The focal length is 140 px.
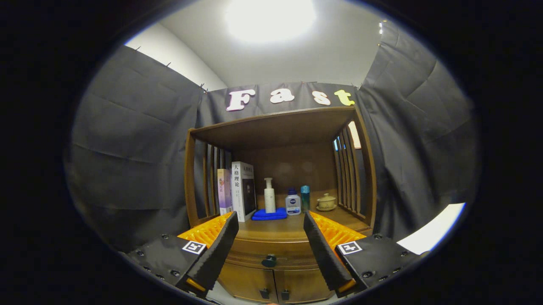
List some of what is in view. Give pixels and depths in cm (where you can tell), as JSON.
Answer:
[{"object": "dark round knob", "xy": [269, 260]}, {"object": "countertop", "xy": [284, 231], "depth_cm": 36.6}, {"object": "top board", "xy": [275, 125], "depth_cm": 44.1}, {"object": "wooden cabinet", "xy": [280, 169], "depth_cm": 68.1}, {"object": "small blue-capped bottle", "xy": [293, 202], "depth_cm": 53.0}, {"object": "saucer", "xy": [326, 209], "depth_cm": 50.7}]

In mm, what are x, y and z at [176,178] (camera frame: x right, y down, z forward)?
(-692, 164, 787)

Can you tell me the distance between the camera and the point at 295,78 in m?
2.33

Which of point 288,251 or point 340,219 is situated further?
point 340,219

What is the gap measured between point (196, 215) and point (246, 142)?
0.40m

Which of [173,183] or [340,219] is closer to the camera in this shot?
[340,219]

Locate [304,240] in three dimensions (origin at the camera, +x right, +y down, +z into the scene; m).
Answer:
(0.074, 0.238, 0.285)

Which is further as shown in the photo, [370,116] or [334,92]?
[334,92]

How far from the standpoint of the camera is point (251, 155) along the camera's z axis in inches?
28.35

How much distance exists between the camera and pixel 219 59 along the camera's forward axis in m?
1.78

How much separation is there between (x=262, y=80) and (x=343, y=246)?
10.284 ft

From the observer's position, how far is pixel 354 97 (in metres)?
1.45

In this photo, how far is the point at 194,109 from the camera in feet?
3.77

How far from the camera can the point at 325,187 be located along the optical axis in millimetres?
626

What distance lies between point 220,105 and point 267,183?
119.9cm

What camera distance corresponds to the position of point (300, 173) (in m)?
0.66

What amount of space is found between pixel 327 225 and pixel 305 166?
56.8 centimetres

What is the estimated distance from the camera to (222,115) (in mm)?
1271
